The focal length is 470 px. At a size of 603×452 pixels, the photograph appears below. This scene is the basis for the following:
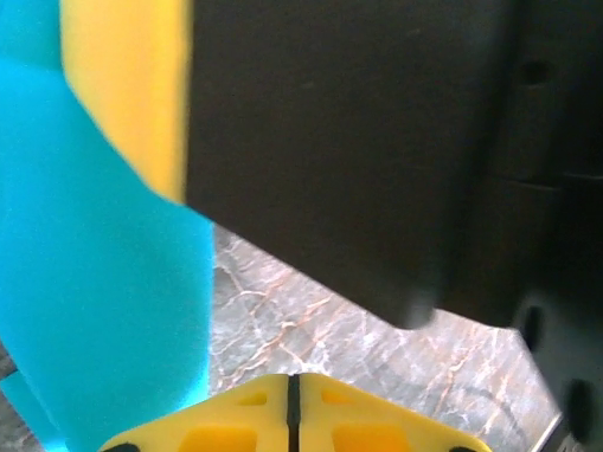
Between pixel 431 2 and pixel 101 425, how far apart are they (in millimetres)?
96

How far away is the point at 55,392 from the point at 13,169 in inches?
1.66

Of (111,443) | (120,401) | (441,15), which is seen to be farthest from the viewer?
(120,401)

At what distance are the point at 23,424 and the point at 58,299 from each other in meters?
0.024

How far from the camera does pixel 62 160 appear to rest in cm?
7.8

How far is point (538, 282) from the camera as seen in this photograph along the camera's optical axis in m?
0.061

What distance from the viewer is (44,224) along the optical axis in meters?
0.079

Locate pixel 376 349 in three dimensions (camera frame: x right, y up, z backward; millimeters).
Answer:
(27, -44, -168)

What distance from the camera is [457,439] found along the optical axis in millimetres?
66

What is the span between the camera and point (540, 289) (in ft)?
0.201

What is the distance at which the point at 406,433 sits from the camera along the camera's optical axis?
6.7cm

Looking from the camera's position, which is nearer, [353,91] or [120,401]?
[353,91]

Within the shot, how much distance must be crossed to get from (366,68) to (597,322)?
3.5cm

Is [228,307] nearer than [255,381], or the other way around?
[255,381]

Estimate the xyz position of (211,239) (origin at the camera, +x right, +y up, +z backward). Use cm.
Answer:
(-2.0, -0.3, -10.4)

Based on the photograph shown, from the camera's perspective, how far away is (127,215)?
8.9 cm

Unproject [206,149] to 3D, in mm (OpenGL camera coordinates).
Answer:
(-11, 9, -54)

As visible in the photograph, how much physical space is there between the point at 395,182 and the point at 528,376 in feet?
1.039

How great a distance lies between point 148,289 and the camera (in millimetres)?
95

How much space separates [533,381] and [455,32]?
0.342 m

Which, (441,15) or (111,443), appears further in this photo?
(111,443)

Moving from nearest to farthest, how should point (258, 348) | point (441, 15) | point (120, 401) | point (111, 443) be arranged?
point (441, 15) < point (111, 443) < point (120, 401) < point (258, 348)

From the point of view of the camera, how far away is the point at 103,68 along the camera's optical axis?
61 mm
